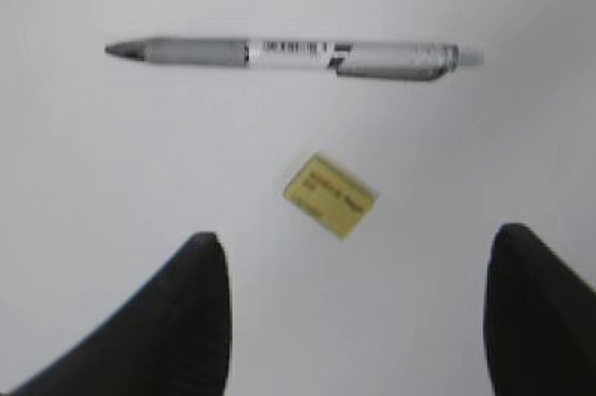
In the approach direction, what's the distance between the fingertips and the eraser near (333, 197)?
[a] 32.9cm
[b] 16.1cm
b
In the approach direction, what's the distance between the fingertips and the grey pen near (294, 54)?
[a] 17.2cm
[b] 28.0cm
a
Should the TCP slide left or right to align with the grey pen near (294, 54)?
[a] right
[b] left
b
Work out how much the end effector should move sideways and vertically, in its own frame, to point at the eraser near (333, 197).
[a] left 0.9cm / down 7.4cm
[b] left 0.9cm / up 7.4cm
a
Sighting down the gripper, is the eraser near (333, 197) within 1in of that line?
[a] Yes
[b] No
b
